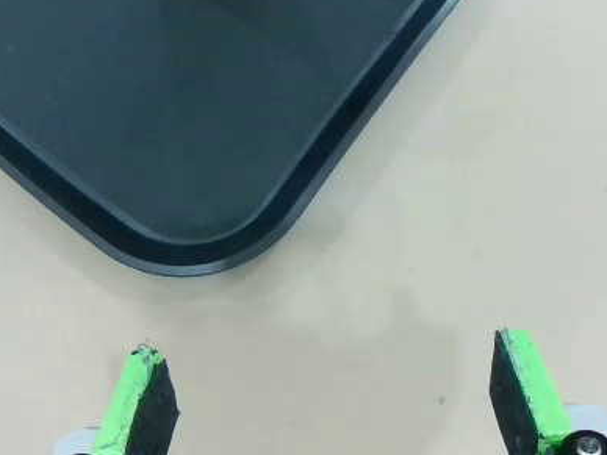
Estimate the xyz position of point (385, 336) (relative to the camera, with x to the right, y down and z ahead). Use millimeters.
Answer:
(36, 49, 248)

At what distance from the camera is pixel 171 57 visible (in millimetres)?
257

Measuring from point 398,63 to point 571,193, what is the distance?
109 millimetres

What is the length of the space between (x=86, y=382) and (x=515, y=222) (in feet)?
0.70

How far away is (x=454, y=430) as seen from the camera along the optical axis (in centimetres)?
24.3

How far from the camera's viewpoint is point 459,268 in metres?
0.26

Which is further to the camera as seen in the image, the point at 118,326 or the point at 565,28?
the point at 565,28

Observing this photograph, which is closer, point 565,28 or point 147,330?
point 147,330

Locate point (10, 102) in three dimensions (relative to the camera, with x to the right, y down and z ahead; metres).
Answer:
(-0.144, -0.060, 0.249)

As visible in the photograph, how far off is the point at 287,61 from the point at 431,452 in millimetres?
194

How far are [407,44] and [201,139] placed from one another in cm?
10.9

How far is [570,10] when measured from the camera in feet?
0.92

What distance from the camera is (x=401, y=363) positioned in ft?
0.81

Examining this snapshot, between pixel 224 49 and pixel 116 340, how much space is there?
5.61 inches

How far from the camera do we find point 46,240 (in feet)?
0.81

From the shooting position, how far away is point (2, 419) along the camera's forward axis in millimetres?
232

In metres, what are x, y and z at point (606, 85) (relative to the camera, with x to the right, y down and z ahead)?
(0.166, -0.079, 0.275)

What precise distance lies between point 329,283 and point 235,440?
0.267 feet

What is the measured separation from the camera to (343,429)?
241 mm

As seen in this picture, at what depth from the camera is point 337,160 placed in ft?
0.82
